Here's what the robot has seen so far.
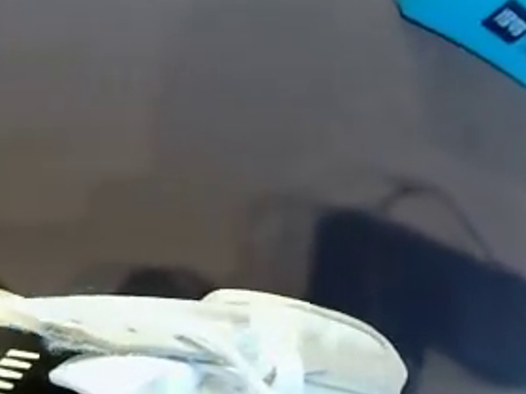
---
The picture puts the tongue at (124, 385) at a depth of 10.2 centimetres.
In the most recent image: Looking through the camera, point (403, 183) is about 29.1 centimetres away.
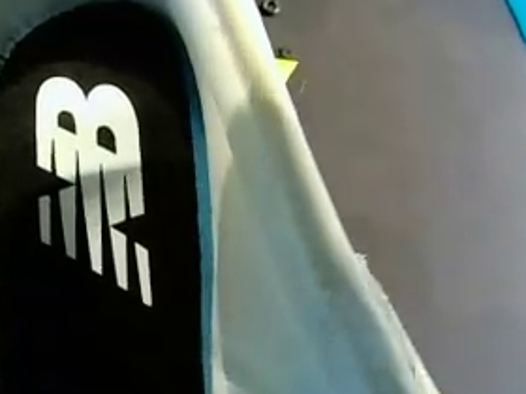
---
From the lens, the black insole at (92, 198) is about 8.8 centimetres away.
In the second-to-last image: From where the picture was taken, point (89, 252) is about 20.2 centimetres away.
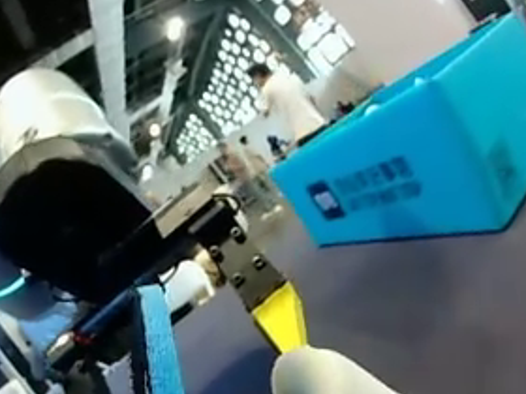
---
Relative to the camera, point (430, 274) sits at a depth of 33.3 centimetres.
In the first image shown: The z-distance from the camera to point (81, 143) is 21.9 centimetres.
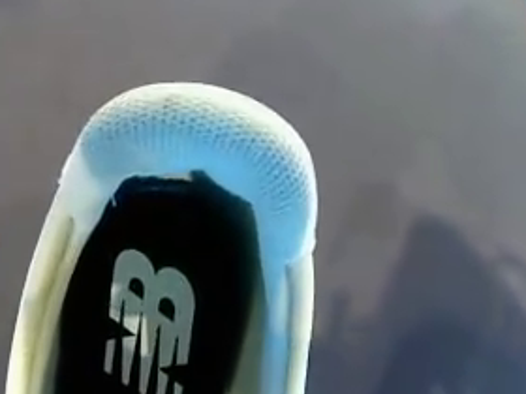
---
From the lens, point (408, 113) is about 23.0 centimetres away.
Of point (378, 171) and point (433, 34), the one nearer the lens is point (378, 171).
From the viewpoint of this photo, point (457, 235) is 22.5 centimetres away.
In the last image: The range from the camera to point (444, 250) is 21.9 centimetres.
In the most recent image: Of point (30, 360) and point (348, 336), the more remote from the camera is point (348, 336).
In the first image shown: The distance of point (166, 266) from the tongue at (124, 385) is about 11.5 centimetres.
